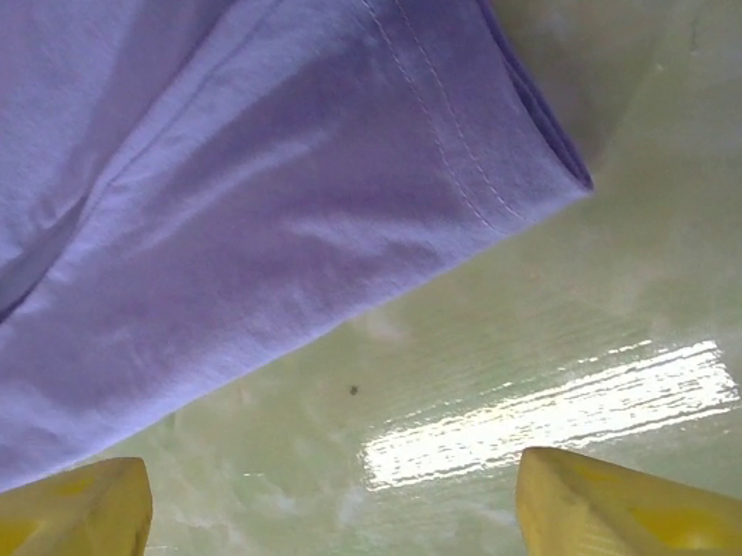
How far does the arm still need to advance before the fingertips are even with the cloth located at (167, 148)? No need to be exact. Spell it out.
Ten centimetres.
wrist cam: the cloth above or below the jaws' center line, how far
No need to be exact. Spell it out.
Three centimetres up.
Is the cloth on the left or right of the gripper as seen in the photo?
Left.
